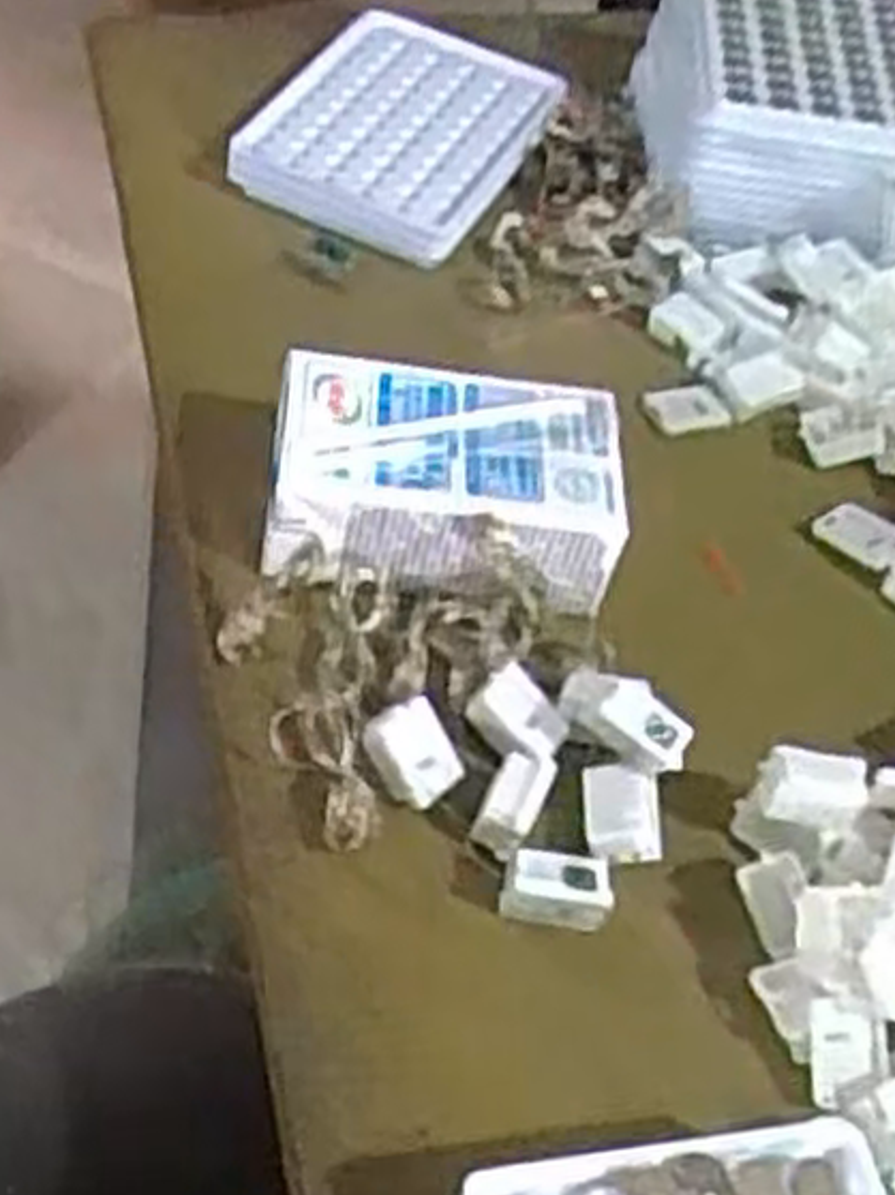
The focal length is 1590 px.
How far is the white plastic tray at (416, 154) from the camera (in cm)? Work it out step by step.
Opposite edges: (226, 177), (566, 83)
Actual span ~ 14.0 cm
Span in pixels = sqrt((566 - 226)**2 + (177 - 83)**2) = 353 px
Depth = focal length * actual span / span in pixels = 1590 * 14.0 / 353 = 63.1 cm
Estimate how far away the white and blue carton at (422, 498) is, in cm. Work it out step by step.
Opposite edges: (272, 464), (629, 512)
Actual span ~ 11.2 cm
Span in pixels = sqrt((629 - 272)**2 + (512 - 464)**2) = 360 px
Depth = focal length * actual span / span in pixels = 1590 * 11.2 / 360 = 49.5 cm
